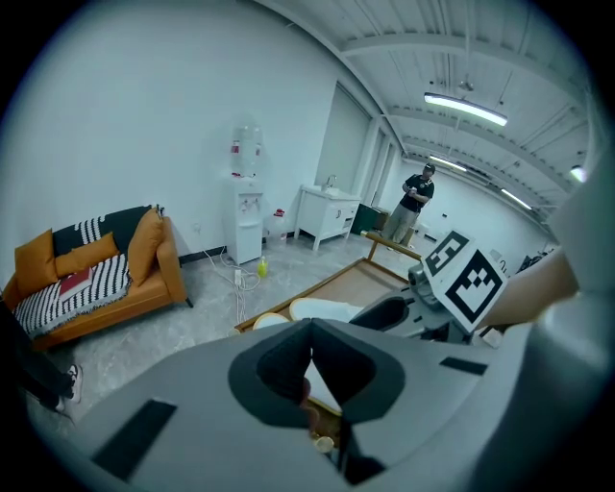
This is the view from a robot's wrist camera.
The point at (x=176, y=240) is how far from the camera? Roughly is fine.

approx. 112 cm

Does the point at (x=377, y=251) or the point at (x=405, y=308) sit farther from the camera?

the point at (x=377, y=251)

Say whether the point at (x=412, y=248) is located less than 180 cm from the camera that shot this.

no

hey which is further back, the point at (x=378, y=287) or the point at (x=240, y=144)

the point at (x=240, y=144)

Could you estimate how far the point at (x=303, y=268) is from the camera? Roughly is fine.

approx. 163 cm

